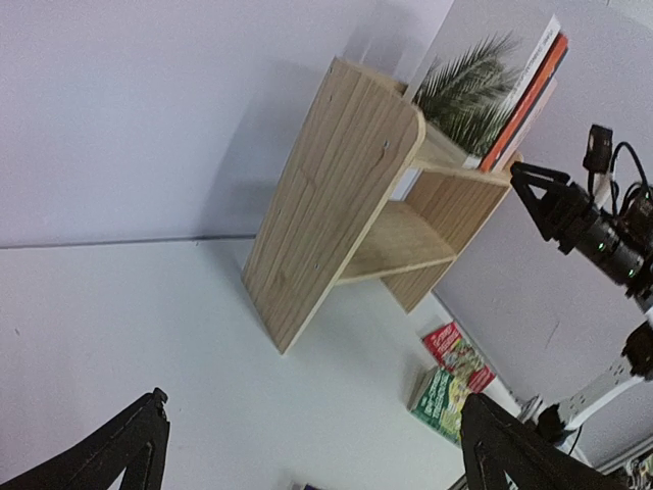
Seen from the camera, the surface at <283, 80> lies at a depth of 61.7cm.
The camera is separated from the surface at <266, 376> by 57.5cm.
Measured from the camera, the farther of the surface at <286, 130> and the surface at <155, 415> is the surface at <286, 130>.
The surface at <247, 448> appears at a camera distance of 45.8cm.
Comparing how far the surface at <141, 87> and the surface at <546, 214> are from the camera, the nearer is the surface at <546, 214>.
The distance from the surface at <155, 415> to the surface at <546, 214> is 39.1cm.
